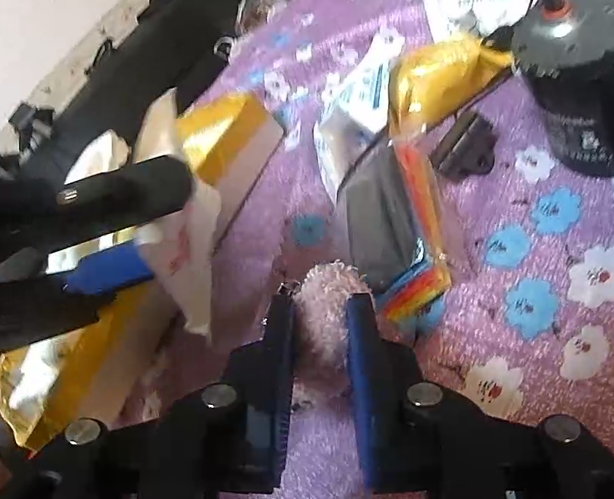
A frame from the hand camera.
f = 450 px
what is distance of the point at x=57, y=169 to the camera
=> 114.4 centimeters
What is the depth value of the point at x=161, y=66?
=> 129.2 centimeters
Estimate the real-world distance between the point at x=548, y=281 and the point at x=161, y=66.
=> 140.4 centimeters
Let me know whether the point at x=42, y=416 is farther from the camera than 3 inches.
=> yes
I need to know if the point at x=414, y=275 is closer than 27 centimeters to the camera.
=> yes
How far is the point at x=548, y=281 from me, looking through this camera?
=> 14.3 centimeters
